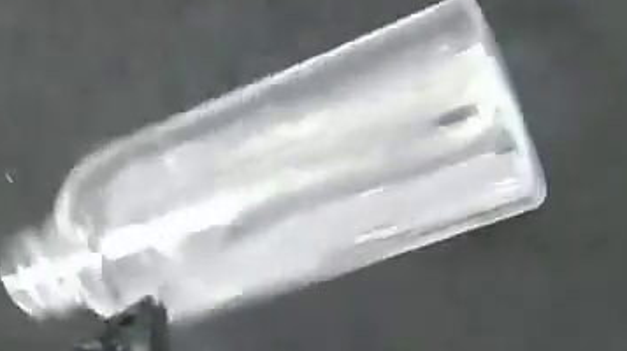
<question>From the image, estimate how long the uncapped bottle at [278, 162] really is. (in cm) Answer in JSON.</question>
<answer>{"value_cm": 13.3}</answer>
